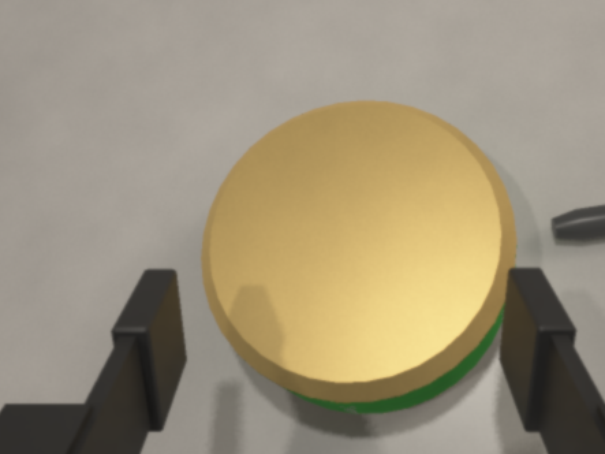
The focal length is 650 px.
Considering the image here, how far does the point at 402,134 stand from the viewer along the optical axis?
17.7 centimetres

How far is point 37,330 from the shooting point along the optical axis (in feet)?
0.73

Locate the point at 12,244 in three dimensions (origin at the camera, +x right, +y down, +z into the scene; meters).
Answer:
(-0.103, 0.006, 0.237)

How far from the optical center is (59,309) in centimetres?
22.2

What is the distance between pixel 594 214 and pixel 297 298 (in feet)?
0.29

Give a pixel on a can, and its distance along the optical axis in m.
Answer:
(361, 256), 0.167 m

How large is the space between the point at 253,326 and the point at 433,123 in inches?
2.86

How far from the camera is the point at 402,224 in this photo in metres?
0.17

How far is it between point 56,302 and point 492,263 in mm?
145

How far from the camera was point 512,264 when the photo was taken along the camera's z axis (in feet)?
0.53

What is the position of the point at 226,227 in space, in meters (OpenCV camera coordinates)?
(-0.021, 0.000, 0.179)

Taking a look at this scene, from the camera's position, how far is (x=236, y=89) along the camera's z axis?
239 mm

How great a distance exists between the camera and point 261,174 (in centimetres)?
18.3

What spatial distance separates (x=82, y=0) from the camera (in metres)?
0.28
